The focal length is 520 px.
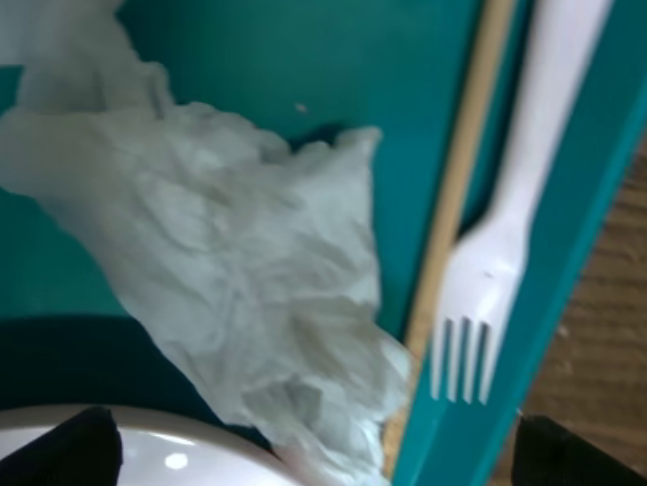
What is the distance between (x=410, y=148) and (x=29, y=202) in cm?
9.5

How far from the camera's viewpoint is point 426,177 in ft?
0.473

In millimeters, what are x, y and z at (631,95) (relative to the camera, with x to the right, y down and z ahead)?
(81, -39, 137)

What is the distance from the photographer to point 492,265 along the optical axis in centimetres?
15.1

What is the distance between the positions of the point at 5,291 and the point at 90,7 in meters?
0.070

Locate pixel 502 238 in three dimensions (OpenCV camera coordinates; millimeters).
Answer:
(50, -1, 148)

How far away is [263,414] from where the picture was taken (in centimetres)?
12.5

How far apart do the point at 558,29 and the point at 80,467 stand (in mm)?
141

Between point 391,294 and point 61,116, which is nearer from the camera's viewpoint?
point 61,116

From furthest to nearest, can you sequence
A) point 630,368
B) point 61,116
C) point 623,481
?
point 630,368 → point 61,116 → point 623,481

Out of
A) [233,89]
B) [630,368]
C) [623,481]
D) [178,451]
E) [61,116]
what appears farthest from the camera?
[630,368]

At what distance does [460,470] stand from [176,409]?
0.317ft

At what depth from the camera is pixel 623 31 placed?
13.7 centimetres

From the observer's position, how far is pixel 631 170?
168 mm

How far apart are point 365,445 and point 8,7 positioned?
134 mm

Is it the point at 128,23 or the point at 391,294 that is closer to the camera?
the point at 128,23

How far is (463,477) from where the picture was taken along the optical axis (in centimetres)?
17.4

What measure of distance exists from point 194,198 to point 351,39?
2.16 inches

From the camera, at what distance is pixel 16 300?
0.126 meters

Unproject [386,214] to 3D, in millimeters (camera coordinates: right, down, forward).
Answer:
(17, -8, 145)

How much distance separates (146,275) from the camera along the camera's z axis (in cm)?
11.2

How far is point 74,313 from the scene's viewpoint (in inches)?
5.17
